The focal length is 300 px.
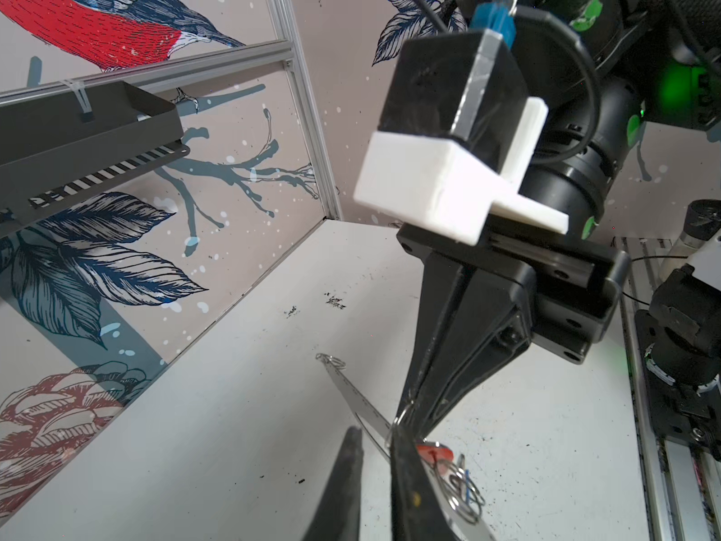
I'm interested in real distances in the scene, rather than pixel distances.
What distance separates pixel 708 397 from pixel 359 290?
0.53 meters

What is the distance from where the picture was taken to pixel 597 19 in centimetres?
11.7

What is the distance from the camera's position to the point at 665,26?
0.426ft

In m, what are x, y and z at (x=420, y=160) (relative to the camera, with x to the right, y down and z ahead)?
(0.015, -0.026, 0.075)

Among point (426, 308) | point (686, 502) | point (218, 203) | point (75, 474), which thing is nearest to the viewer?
point (426, 308)

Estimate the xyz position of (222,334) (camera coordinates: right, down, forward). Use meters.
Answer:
(-0.277, 0.119, 0.632)

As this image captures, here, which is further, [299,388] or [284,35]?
[284,35]

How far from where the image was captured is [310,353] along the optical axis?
21.48 inches

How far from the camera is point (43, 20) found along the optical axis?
0.42m

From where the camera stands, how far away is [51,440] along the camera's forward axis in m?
0.50

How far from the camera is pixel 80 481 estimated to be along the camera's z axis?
457 mm

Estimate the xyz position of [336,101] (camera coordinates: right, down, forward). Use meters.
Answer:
(-0.059, -0.395, 0.755)

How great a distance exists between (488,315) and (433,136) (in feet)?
0.26

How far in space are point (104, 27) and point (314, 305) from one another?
0.53 m

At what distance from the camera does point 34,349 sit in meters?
0.47

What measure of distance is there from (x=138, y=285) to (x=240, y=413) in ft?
0.95

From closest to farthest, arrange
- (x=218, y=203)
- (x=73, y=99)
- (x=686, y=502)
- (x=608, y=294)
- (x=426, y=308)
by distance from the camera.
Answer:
(x=608, y=294)
(x=426, y=308)
(x=686, y=502)
(x=73, y=99)
(x=218, y=203)

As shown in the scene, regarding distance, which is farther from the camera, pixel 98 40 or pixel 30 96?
pixel 98 40

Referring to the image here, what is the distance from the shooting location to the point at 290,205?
0.84 metres

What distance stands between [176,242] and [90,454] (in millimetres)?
339

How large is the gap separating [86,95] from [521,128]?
0.56 metres

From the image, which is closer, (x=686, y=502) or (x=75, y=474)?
(x=686, y=502)

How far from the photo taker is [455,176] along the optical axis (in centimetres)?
7.3
